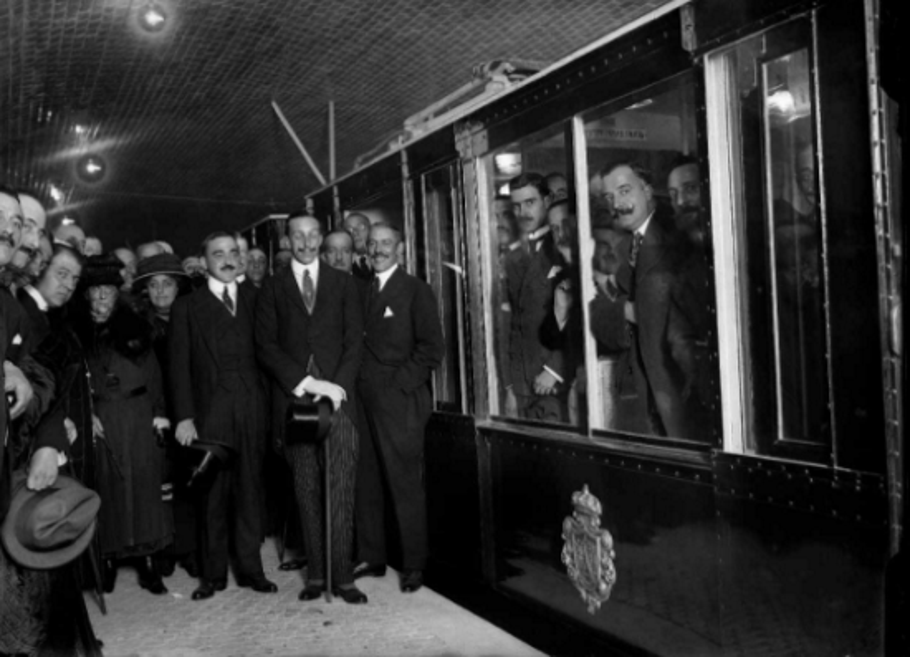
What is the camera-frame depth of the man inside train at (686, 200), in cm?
349.4
